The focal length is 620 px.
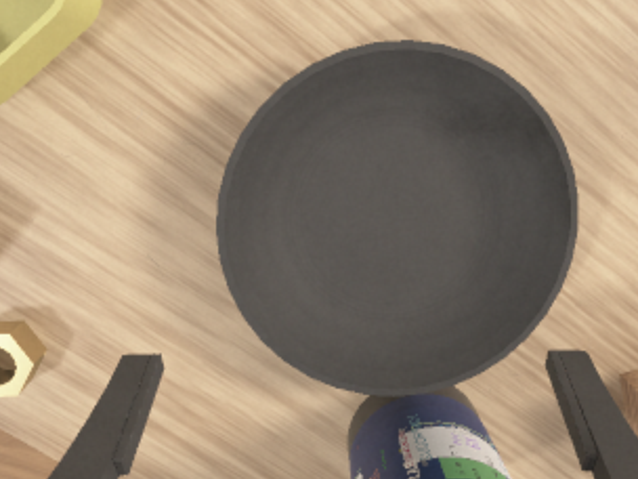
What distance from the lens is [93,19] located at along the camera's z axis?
0.225 metres

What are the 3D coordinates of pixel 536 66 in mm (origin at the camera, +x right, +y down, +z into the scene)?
(85, -68, 234)

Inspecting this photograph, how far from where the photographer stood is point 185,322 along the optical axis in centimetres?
25.8

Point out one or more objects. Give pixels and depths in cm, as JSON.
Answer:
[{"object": "bowl", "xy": [397, 217], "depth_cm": 24.4}]

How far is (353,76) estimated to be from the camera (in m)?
0.218

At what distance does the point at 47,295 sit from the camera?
0.253m

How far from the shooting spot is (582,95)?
237 millimetres

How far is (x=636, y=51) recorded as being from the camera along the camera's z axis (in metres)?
0.233

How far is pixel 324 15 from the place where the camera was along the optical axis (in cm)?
22.8

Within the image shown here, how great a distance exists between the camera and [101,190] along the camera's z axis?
0.243 m
